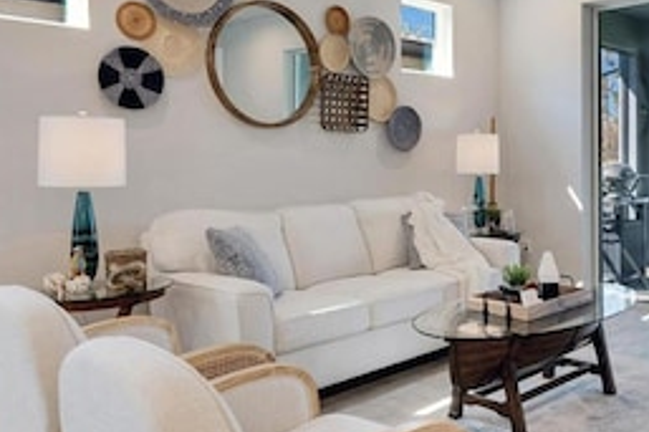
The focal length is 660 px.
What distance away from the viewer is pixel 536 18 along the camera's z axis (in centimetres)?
525

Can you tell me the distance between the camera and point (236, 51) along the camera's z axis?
409 centimetres

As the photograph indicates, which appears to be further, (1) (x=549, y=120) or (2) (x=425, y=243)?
(1) (x=549, y=120)

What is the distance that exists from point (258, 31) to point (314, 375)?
2.11 metres

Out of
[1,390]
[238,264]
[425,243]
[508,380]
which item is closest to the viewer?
[1,390]

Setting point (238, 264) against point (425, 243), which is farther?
point (425, 243)

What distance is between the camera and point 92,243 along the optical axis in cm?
323

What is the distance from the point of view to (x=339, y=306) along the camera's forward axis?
3406 mm

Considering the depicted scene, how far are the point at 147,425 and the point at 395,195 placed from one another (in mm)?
3856

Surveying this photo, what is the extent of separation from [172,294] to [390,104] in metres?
2.15

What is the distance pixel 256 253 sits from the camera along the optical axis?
356 centimetres

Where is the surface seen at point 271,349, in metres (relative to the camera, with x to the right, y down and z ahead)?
(-0.20, 0.59, 3.19)

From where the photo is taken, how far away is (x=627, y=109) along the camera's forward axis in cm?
497

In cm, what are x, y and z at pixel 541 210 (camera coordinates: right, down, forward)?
(185, -5, 534)

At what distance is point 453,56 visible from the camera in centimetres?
523

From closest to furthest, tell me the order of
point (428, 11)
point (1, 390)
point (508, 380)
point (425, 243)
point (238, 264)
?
point (1, 390)
point (508, 380)
point (238, 264)
point (425, 243)
point (428, 11)

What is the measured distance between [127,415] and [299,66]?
3.41 metres

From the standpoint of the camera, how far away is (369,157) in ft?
15.7

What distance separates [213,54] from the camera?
397 cm

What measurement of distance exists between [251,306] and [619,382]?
1.92 metres

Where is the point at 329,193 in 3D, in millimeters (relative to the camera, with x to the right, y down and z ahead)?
(72, -175, 4617)

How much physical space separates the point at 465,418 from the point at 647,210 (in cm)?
284

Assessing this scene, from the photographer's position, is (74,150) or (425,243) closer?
(74,150)
